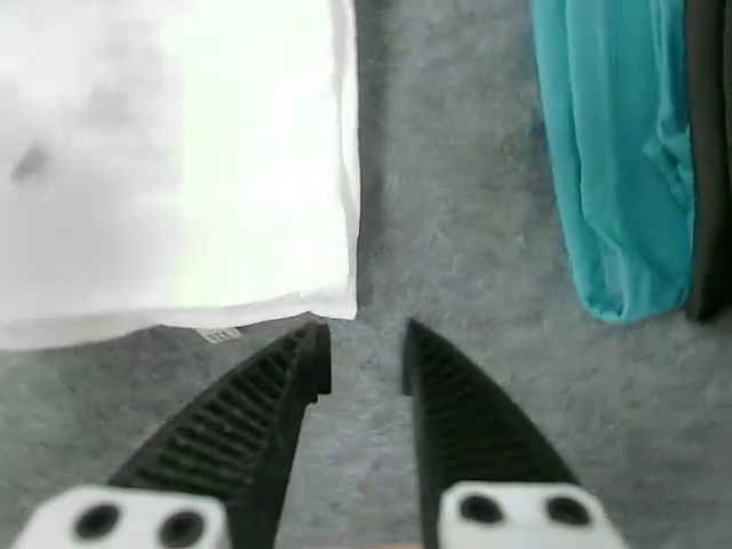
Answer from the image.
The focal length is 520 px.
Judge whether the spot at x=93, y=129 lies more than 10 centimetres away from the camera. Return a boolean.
True
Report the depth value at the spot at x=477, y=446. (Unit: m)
0.090 metres
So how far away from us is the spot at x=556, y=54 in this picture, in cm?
18.1 centimetres
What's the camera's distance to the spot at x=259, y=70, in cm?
19.4 centimetres
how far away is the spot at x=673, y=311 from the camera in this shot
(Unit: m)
0.206 metres
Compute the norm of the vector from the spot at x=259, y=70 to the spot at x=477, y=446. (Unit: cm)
15.9 centimetres
